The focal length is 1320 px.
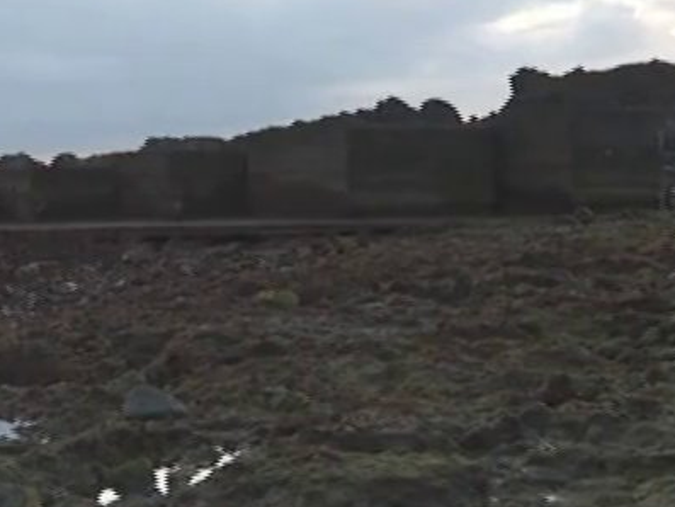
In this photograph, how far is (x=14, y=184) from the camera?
2379 cm

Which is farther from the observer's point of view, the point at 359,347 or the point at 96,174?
the point at 96,174

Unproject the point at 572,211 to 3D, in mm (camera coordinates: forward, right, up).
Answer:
(18692, 3186, 555)

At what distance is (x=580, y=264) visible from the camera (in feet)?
38.6

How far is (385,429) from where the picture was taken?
6224 mm

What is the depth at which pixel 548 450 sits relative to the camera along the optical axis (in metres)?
5.84

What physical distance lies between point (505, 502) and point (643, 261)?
6890 millimetres

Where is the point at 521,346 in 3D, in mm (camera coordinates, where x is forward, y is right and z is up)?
(8228, 1111, -571)

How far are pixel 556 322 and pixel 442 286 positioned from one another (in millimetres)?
1983

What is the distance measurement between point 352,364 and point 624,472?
2.67 m

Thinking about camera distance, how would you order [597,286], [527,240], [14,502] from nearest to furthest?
[14,502] → [597,286] → [527,240]

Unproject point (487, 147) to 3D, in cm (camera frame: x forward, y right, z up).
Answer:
(1917, 208, 149)

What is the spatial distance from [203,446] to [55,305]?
665 centimetres

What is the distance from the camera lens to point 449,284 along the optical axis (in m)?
10.9

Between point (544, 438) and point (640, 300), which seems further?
point (640, 300)

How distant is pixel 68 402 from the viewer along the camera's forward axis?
742 centimetres

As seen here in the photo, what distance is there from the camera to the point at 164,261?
1730cm

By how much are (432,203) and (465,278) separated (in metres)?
8.19

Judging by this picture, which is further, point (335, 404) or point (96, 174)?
point (96, 174)

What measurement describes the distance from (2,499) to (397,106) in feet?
89.5

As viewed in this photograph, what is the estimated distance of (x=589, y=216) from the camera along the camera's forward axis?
1801cm

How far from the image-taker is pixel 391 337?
8.87m

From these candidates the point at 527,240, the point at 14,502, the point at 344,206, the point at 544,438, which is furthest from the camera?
the point at 344,206
